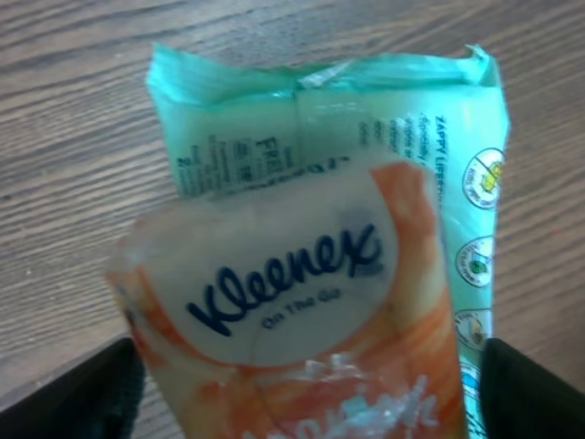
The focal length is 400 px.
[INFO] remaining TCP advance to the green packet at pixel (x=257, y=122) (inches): 0.3
